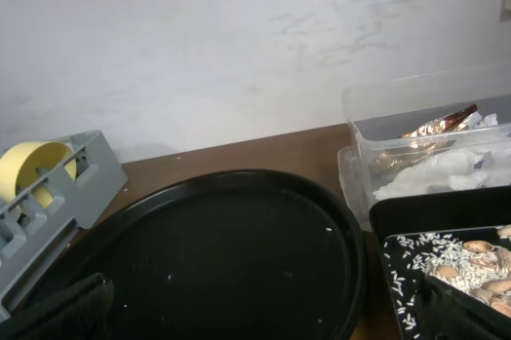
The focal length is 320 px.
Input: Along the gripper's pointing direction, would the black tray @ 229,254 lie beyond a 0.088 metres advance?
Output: yes
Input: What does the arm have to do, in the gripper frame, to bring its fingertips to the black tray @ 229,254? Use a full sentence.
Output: It's 0.04 metres to the left, 0.16 metres down and 0.21 metres forward in the gripper's frame.
